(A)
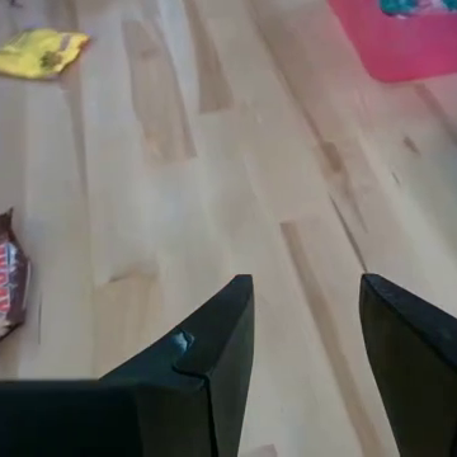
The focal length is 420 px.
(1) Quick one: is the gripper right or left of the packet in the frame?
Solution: right
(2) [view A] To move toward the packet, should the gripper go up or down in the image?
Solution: up
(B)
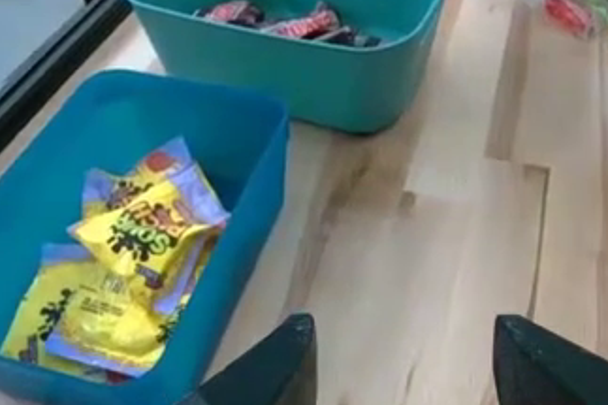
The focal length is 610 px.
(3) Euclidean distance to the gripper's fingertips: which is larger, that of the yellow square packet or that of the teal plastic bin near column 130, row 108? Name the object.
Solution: the teal plastic bin
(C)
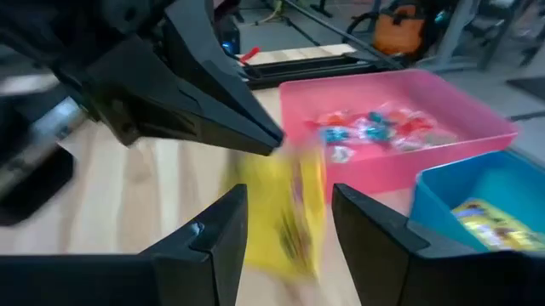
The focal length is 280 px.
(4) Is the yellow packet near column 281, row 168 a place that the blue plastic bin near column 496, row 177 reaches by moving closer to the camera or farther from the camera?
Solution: closer
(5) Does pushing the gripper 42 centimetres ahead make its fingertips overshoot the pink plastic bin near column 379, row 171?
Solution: yep
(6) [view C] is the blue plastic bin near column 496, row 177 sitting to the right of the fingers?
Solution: yep
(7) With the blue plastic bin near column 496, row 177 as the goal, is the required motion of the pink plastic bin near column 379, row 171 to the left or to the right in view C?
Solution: right
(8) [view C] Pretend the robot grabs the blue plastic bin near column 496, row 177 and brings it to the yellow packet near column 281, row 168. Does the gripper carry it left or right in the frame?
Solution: left
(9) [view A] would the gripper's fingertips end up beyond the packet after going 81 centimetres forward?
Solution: yep
